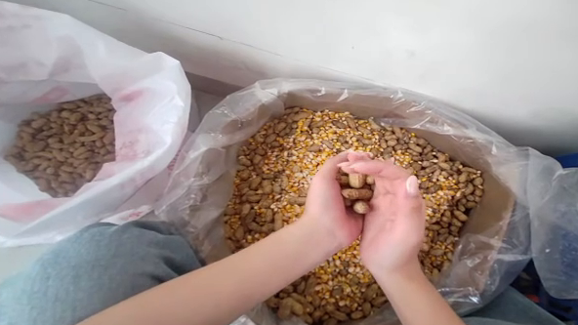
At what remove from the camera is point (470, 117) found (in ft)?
1.48

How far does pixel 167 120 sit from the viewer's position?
0.42m

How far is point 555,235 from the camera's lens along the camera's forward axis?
0.36 m

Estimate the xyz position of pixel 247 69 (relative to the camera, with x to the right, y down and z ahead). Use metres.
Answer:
(-0.074, -0.229, 0.572)

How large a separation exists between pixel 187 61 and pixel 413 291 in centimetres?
59.8

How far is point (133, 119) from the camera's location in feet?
1.74

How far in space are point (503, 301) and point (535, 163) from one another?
256 millimetres

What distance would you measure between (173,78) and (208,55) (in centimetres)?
13.4

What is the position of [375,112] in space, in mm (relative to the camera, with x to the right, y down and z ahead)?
(157, -121, 527)

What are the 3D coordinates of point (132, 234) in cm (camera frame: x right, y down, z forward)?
(-12.7, 7.8, 29.4)

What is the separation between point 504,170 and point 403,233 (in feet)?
1.10

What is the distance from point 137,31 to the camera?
1.792ft

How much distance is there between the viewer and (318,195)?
27.0 centimetres

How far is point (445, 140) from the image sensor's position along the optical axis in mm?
513

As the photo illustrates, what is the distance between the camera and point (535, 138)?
0.48 meters

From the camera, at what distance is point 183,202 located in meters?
0.42

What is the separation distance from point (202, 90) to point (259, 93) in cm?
31.6
